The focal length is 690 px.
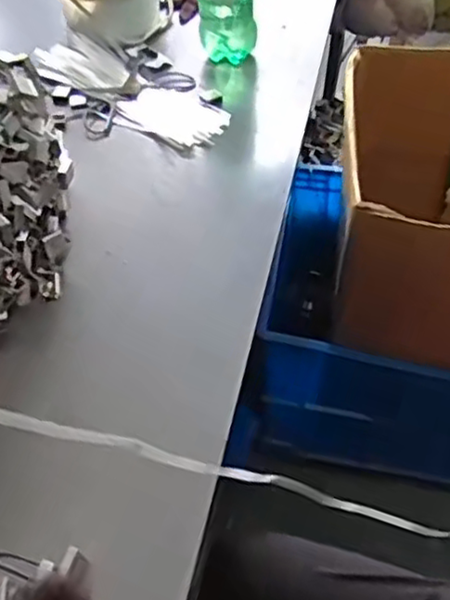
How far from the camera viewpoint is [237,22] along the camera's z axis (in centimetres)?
118.2

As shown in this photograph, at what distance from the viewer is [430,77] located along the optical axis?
4.116 feet

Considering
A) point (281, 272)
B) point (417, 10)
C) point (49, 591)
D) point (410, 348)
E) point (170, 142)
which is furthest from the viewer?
point (417, 10)

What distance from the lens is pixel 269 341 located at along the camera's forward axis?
119.7 centimetres

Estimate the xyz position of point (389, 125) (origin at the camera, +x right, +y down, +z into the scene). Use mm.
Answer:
(341, -362, 1386)

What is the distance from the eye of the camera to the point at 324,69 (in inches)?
71.01

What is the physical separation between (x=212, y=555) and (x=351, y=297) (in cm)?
53.2

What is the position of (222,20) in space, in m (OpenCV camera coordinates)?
(-0.005, -0.498, 1.183)

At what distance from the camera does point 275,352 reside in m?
1.226

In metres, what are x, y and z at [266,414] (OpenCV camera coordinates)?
(0.083, 0.222, 1.381)

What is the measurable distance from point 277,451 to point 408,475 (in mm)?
277

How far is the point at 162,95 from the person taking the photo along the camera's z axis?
116.2 centimetres

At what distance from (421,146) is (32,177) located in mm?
911

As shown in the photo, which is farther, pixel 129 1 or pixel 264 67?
pixel 264 67

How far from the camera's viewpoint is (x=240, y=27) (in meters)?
1.191

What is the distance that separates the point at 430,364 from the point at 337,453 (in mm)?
365

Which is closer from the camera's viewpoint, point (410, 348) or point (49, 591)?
point (49, 591)

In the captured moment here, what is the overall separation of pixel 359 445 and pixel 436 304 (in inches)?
17.84

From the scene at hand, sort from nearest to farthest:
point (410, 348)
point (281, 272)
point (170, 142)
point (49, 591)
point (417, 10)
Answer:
point (49, 591), point (170, 142), point (410, 348), point (281, 272), point (417, 10)

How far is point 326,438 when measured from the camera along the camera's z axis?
4.611 ft

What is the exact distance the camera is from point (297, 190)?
1515 mm

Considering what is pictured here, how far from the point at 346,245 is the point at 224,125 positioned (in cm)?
27.9

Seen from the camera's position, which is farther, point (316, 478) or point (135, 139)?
point (316, 478)
